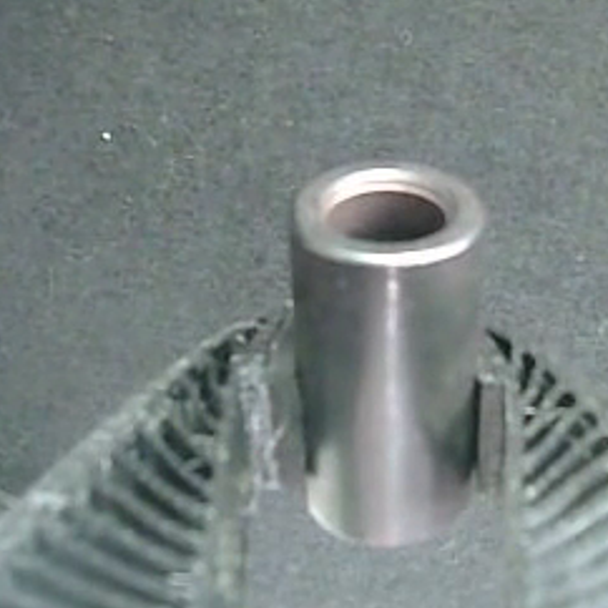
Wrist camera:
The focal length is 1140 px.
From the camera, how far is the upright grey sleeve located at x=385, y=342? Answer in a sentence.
The camera sees the upright grey sleeve located at x=385, y=342 at a depth of 11.2 centimetres.
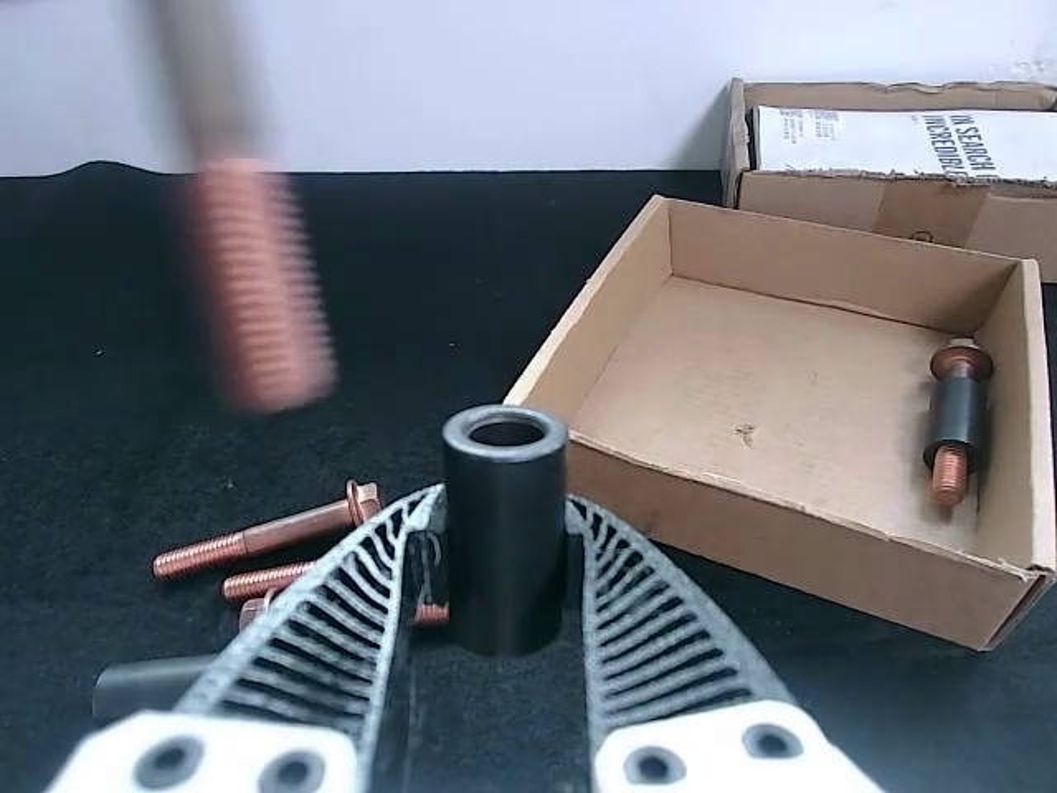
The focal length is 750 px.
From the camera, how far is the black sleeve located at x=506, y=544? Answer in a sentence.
The camera sees the black sleeve located at x=506, y=544 at a depth of 11.4 centimetres.
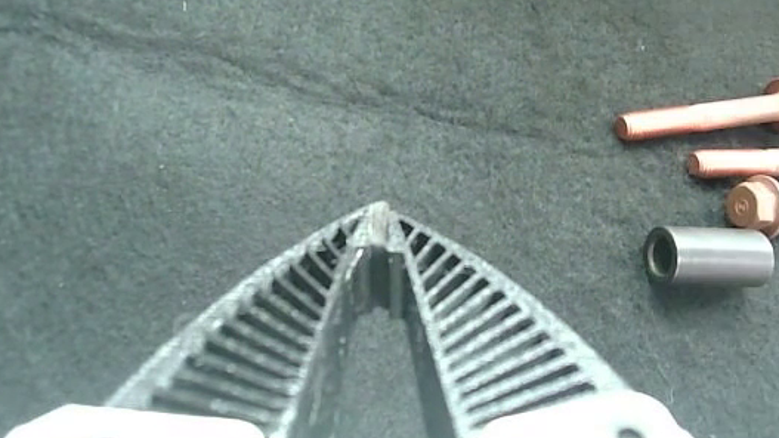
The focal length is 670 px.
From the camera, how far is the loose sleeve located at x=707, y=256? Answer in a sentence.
The camera sees the loose sleeve located at x=707, y=256 at a depth of 19.0 centimetres.
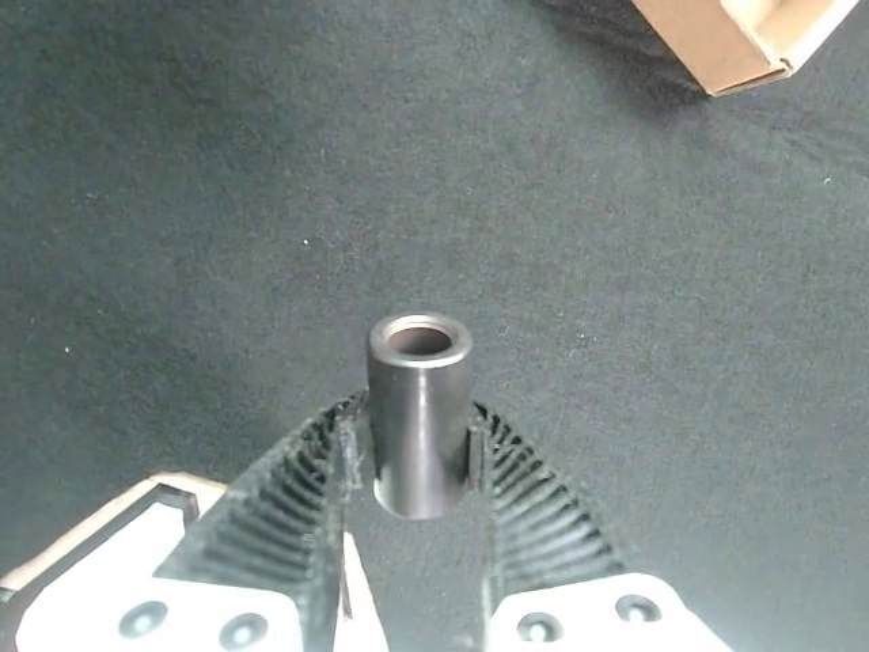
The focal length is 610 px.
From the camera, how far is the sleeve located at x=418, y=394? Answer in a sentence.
The camera sees the sleeve located at x=418, y=394 at a depth of 11.1 centimetres.
